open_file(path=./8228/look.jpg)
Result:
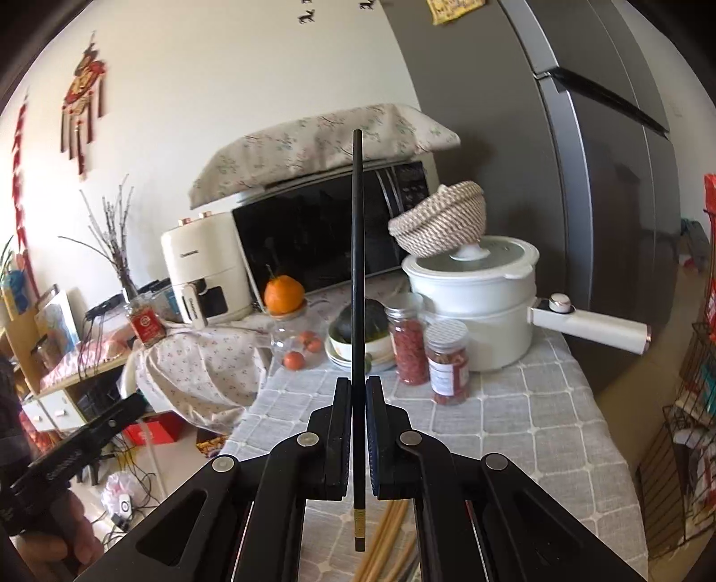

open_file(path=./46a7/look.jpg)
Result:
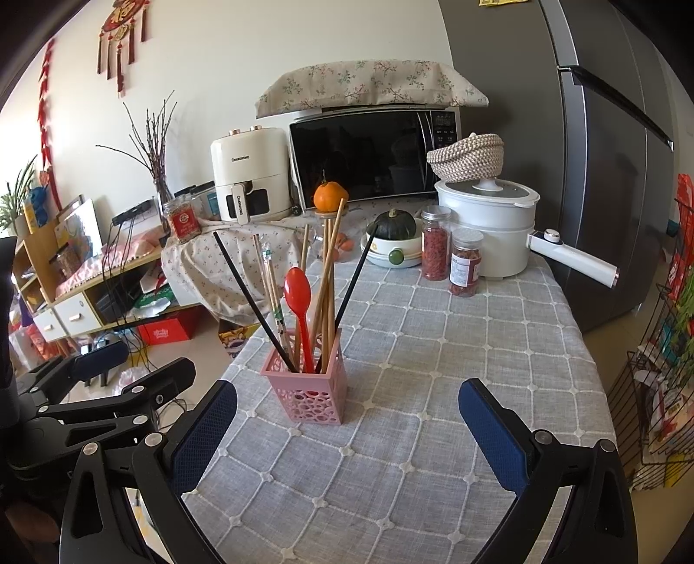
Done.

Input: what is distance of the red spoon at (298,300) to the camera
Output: 255 mm.
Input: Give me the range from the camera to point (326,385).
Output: 258 mm.
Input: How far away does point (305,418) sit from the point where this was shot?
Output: 306 mm.
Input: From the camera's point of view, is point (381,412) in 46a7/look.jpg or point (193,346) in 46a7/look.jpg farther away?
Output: Point (193,346) in 46a7/look.jpg.
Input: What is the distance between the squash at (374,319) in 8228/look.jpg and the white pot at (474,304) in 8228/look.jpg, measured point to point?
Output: 191 mm.
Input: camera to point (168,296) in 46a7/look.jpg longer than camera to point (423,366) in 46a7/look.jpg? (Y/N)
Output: Y.
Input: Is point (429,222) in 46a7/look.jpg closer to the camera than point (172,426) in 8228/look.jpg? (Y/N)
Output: Y.
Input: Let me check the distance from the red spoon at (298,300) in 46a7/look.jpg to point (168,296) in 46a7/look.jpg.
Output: 779 mm.
